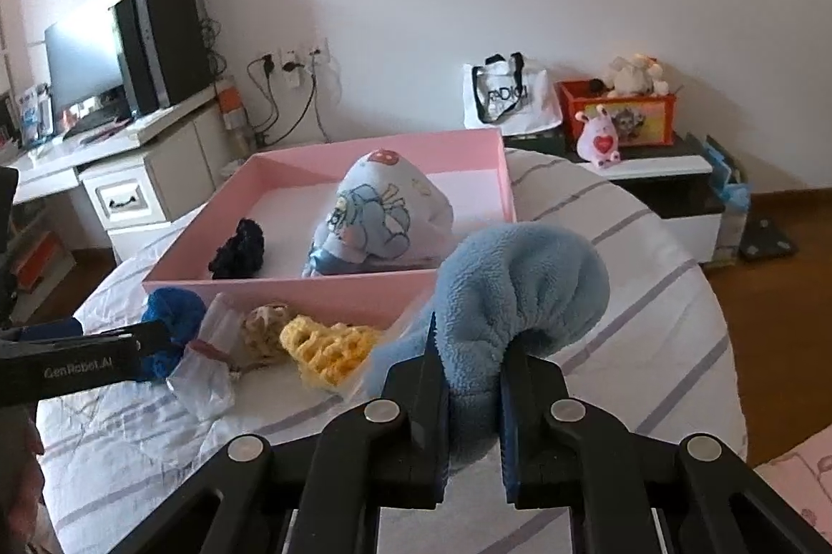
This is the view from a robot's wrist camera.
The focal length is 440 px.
Input: Tell me whether the white bag at pixel column 513, row 97 needs to go down or up in the image to reach the pink box at pixel column 282, row 191.
Output: Down.
Input: Horizontally in the image, is the white bag at pixel column 513, row 97 on the left or the right of the pink box at pixel column 282, row 191?
Output: Right.
Input: Can you confirm whether the white bag at pixel column 513, row 97 is wider than 15 cm? Write 1 for yes and 0 for no.
Output: 1
Input: Moving the pink box at pixel column 282, row 191 so it sits at the white bag at pixel column 513, row 97: farther from the camera, or closer to the camera?
Output: Farther.
